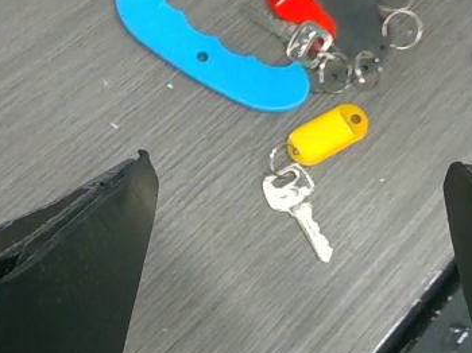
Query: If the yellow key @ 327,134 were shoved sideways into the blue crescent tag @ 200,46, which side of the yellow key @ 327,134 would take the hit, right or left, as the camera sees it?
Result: left
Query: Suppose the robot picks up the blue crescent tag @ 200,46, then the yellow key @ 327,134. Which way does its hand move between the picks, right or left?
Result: right
